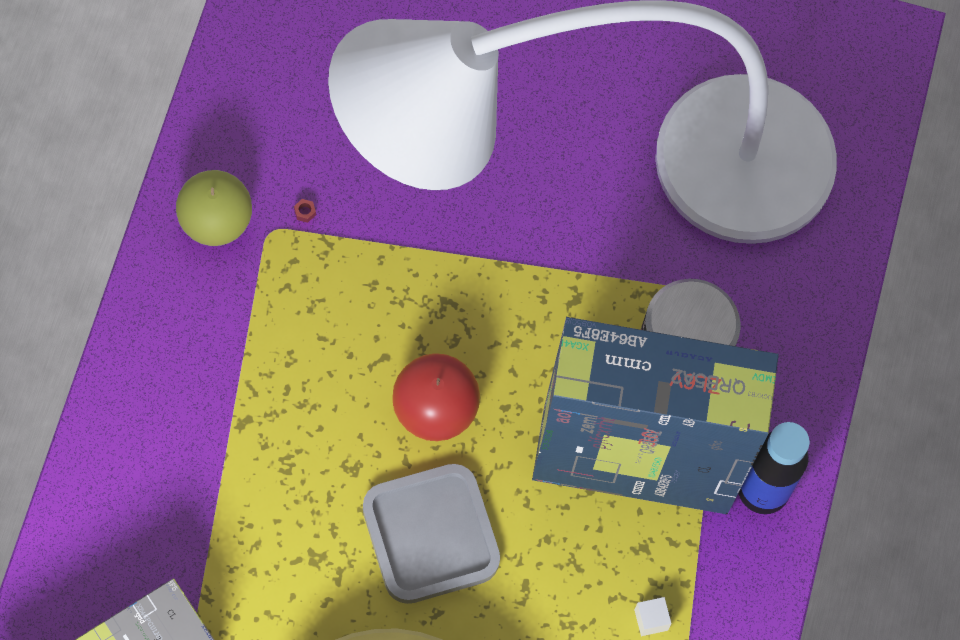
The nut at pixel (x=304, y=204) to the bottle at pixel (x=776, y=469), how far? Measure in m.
0.45 m.
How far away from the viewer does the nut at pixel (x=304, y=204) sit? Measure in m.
2.16 m.
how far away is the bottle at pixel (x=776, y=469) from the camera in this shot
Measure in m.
2.00 m.
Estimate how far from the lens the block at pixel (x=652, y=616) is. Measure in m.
2.03 m.
